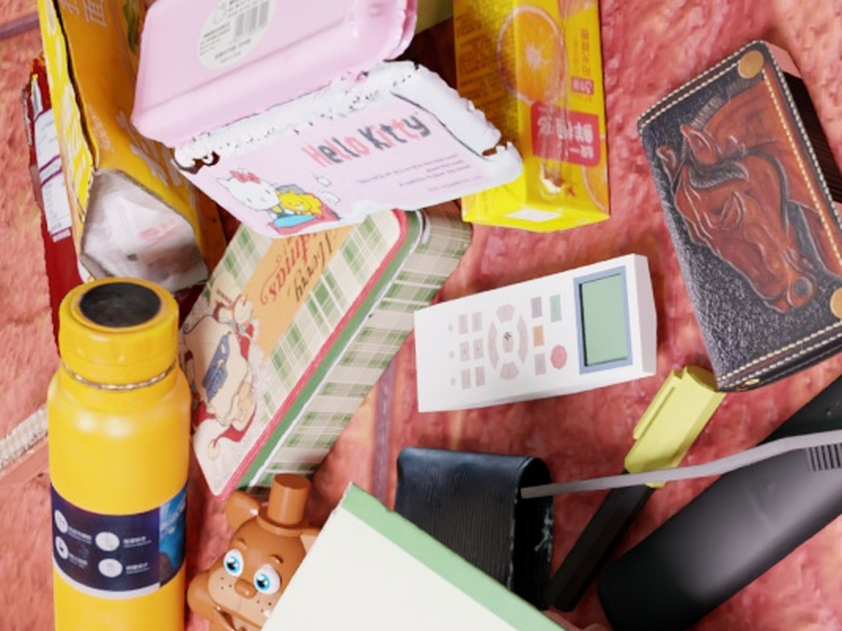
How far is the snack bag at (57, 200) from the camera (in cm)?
92.8
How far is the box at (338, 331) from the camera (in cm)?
76.4
